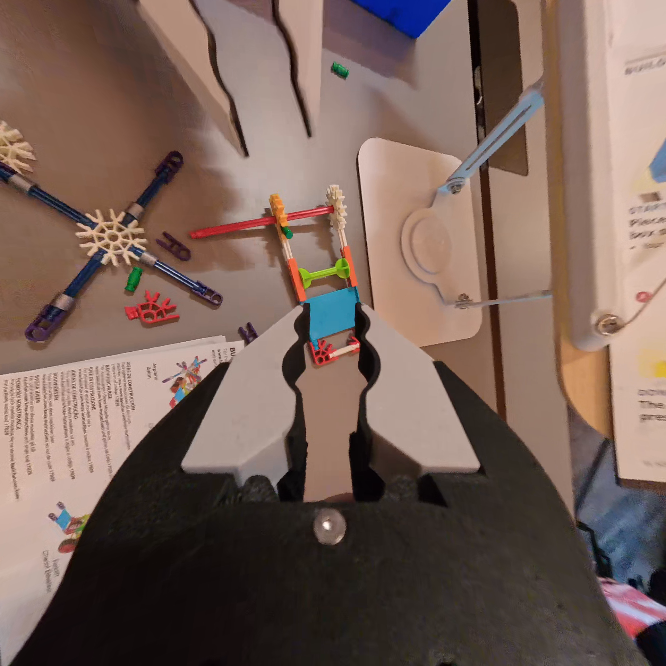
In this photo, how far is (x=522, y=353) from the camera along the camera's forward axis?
1.346 ft

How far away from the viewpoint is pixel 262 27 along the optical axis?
0.25 m

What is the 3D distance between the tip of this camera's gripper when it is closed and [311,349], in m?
0.11

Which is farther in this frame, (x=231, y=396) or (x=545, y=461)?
(x=545, y=461)

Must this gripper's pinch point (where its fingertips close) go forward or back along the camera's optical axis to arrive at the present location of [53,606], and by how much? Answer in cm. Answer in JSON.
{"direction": "back", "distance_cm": 10.9}

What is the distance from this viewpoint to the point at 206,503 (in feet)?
0.18

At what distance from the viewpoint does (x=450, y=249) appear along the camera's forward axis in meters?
0.33

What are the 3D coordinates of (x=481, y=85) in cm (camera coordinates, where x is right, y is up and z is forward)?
(20.2, 33.8, 38.1)

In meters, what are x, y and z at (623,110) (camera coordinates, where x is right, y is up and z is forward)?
(0.164, 0.126, 0.158)

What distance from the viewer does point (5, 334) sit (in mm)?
173

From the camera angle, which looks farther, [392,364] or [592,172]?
[592,172]

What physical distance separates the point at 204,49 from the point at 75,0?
16.9 cm

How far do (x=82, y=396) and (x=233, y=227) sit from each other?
0.508 ft

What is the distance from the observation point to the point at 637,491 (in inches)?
102.38

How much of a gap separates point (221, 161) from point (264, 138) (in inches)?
1.82

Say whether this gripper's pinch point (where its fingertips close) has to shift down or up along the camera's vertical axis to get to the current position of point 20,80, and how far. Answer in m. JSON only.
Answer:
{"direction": "up", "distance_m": 0.146}

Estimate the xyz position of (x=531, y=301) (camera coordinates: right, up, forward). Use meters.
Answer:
(0.301, 0.048, 0.423)

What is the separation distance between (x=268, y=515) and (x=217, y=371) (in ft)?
0.17

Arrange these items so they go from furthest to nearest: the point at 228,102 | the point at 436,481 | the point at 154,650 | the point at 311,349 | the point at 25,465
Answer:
the point at 311,349 → the point at 25,465 → the point at 228,102 → the point at 436,481 → the point at 154,650

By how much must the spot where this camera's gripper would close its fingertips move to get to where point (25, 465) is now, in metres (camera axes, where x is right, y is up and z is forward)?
(-0.176, -0.090, 0.007)

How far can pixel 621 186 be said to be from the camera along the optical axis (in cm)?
16.0

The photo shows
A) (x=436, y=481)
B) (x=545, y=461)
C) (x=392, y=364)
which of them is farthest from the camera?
(x=545, y=461)

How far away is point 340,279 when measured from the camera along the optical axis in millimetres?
279

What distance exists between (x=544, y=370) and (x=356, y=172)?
406 mm

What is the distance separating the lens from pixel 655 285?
0.16 m

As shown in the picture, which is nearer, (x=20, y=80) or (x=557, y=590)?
(x=557, y=590)
